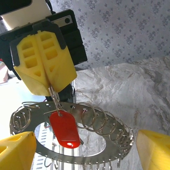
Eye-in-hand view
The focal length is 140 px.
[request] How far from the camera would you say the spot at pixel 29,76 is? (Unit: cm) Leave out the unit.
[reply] 11.2
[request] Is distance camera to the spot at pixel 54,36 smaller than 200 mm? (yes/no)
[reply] Yes.
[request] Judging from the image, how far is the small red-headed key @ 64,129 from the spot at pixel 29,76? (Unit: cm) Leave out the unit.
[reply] 5.6
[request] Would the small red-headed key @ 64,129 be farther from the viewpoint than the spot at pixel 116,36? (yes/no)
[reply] No.
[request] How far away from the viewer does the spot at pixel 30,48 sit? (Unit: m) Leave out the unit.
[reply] 0.128
